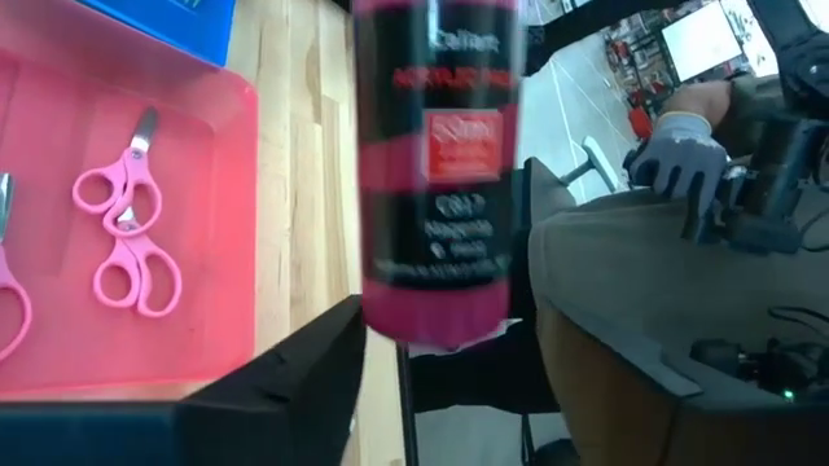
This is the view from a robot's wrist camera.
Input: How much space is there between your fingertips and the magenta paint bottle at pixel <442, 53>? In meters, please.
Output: Roughly 0.064m.
